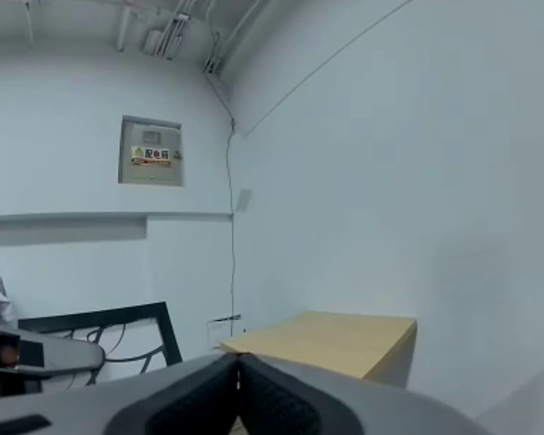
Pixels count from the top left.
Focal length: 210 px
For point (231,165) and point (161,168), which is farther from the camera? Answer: Point (231,165).
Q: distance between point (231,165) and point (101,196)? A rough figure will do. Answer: 98 cm.
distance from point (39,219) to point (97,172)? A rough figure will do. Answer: 49 cm.
